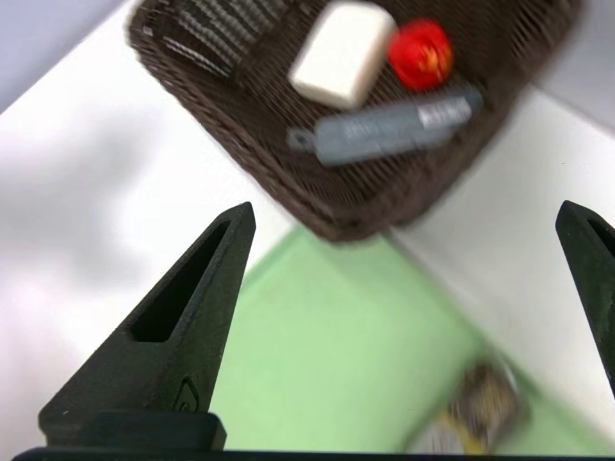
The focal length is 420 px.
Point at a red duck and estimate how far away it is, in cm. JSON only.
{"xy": [420, 52], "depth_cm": 31.0}
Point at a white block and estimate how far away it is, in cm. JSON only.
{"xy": [343, 54], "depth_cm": 32.6}
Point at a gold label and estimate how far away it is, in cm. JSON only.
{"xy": [483, 410], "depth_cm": 22.4}
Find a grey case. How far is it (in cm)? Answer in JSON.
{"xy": [384, 130], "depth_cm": 30.3}
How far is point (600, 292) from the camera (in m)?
0.096
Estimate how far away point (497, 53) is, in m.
0.286
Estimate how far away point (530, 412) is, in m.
0.245
